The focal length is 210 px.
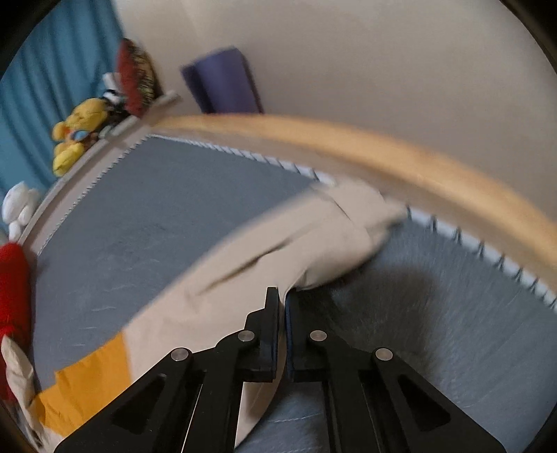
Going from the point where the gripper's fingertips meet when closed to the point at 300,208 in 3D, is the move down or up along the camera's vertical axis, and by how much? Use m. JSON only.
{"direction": "up", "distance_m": 0.061}

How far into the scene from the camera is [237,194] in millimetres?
274

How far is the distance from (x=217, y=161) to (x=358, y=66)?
459mm

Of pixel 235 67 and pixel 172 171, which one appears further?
pixel 235 67

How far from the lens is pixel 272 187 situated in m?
0.263

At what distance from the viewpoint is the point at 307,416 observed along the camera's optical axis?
111mm

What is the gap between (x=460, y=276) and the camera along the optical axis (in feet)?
0.467

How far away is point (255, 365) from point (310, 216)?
136 millimetres

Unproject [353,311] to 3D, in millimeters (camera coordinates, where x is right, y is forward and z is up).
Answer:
(56, 149, -57)

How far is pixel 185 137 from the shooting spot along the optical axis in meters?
0.442

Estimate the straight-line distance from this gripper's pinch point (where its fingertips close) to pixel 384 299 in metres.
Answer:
0.083

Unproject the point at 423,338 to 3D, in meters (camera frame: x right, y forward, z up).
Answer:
(0.109, 0.122, -0.077)

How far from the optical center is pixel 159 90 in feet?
2.214

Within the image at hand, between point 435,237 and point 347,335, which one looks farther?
point 435,237

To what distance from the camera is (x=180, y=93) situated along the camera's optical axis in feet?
2.302

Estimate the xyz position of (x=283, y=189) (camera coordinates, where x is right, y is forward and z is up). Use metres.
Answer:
(0.004, 0.255, 0.056)

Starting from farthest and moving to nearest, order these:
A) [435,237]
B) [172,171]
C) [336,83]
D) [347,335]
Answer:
[336,83] → [172,171] → [435,237] → [347,335]

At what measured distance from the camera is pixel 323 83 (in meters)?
0.518

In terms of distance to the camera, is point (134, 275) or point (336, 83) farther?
point (336, 83)

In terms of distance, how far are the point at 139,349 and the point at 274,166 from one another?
0.281 m

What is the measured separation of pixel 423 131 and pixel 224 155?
0.508 metres

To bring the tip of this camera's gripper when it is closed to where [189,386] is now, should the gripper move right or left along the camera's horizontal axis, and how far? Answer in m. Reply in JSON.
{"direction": "left", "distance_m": 0.033}

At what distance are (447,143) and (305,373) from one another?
0.618 meters

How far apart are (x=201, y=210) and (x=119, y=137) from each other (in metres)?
0.766

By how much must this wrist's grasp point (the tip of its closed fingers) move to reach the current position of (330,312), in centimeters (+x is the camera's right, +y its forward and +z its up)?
(3.8, 2.4, -2.2)

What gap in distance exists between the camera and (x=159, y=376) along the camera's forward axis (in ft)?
0.175

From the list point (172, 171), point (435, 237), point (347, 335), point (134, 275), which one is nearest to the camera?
point (347, 335)
